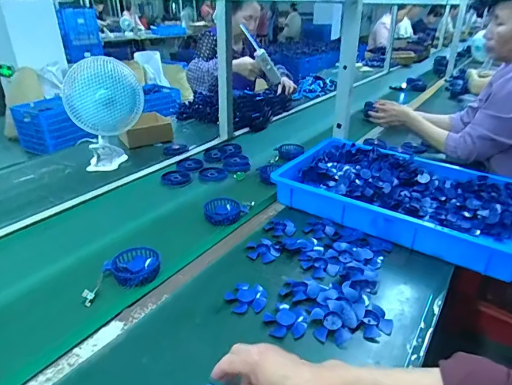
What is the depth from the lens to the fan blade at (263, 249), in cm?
77.7
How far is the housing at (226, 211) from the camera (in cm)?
89.4
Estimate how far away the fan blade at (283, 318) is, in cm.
60.5
